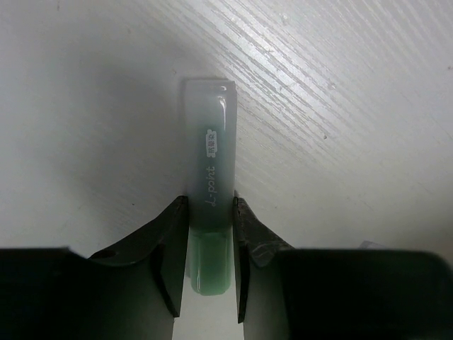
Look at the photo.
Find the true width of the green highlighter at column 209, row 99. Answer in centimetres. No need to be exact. Around 2 centimetres across.
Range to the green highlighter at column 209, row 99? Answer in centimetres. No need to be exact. I'd estimate 12 centimetres.
